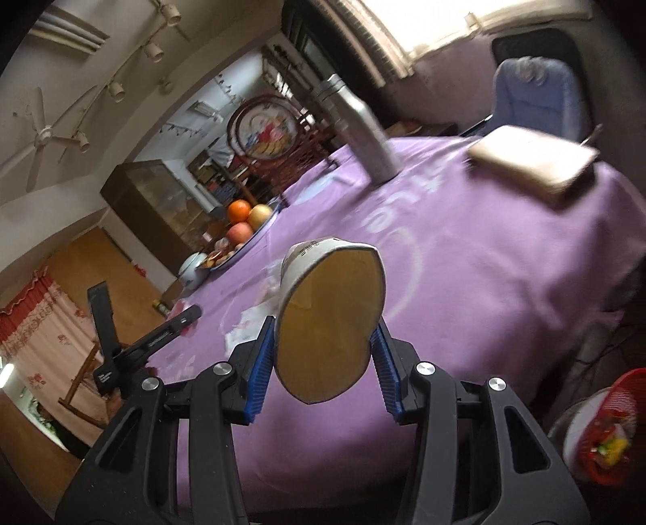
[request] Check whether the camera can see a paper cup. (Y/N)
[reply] Y
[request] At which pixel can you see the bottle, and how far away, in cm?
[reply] (x=359, y=129), 37.7 cm
